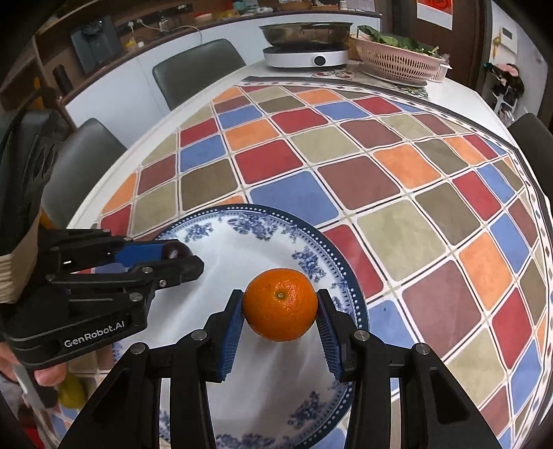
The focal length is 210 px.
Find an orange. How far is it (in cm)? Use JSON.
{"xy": [279, 301], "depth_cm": 9.4}
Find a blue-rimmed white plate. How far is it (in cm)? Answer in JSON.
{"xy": [279, 398], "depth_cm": 11.3}
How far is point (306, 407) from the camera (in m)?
0.103
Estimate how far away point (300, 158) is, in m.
0.232
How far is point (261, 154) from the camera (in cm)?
24.6
